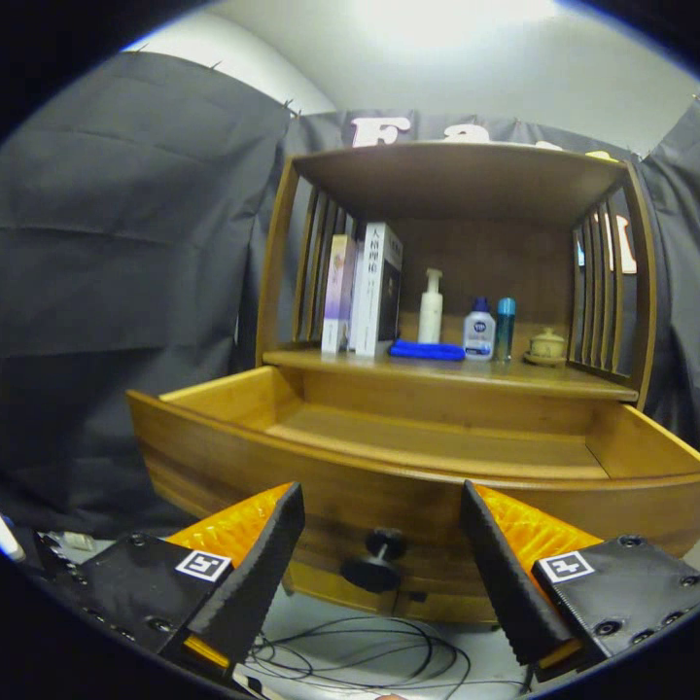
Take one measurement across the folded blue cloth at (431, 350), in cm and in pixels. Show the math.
True span ≈ 13.3 cm
Edges: (390, 347), (465, 354)
Span in pixels = sqrt((465 - 390)^2 + (354 - 347)^2) = 75 px
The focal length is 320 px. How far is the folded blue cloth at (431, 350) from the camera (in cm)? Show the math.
Depth = focal length * true span / span in pixels = 320 * 13.3 / 75 = 56.7 cm
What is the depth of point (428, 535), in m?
0.17
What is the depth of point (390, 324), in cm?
61.5
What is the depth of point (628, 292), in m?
0.88
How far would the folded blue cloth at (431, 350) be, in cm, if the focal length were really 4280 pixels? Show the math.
Depth = focal length * true span / span in pixels = 4280 * 13.3 / 75 = 759.0 cm
